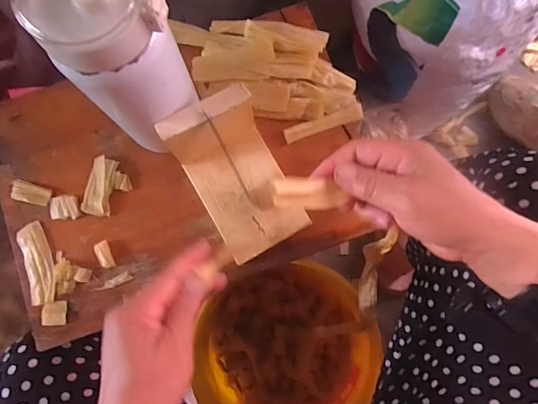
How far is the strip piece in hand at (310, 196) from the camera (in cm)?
29.4
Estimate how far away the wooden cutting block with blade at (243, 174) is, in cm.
34.9
